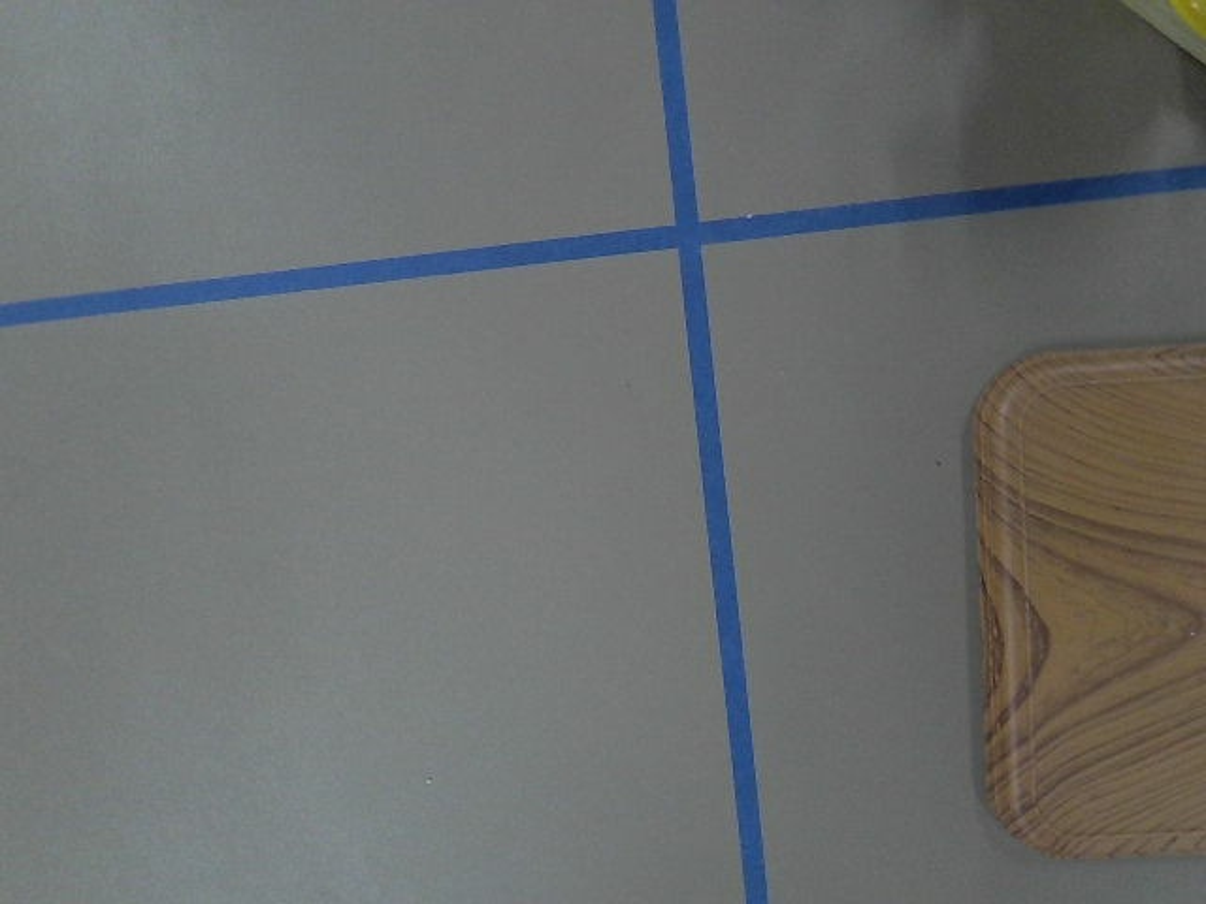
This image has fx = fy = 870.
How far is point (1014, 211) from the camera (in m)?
0.38
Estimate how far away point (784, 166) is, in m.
0.39
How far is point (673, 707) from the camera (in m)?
0.40
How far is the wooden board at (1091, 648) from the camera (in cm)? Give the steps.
Actual size ~ 22.0 cm
Opposite edges: (1091, 353), (1091, 855)
Apparent size = 855 - 353 = 502 px
Distance = focal length * actual size / apparent size = 870 * 22.0 / 502 = 38.1 cm
